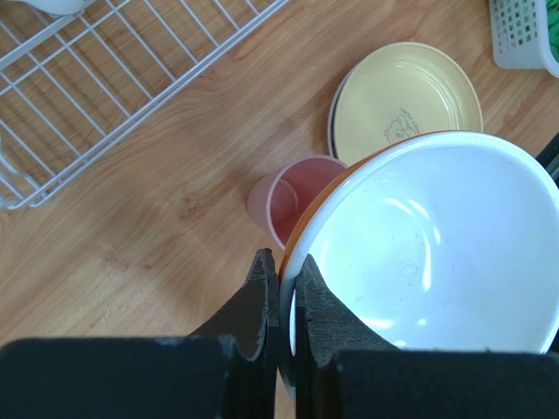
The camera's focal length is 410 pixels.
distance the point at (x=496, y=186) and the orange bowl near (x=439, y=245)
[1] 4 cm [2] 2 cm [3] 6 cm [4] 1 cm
[1]
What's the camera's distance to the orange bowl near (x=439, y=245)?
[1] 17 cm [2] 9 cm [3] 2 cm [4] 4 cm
[1]
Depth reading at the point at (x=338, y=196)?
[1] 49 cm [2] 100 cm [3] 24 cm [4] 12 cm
[4]
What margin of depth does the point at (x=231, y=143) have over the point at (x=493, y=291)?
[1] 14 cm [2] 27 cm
[2]
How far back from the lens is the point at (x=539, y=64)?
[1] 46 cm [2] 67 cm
[1]
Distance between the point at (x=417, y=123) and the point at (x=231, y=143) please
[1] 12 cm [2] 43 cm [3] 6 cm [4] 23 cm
[4]
